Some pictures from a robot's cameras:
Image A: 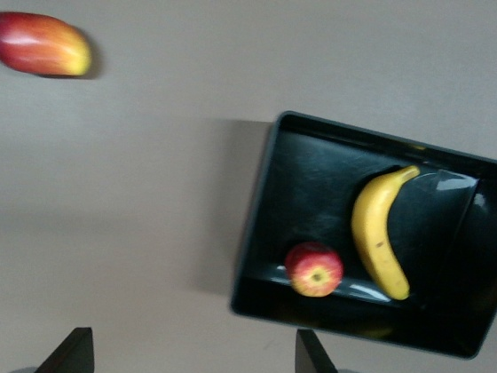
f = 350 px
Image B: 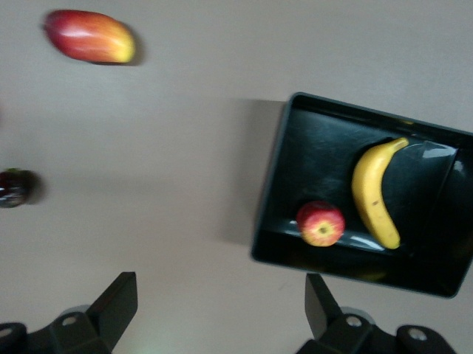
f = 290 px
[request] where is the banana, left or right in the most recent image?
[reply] Right.
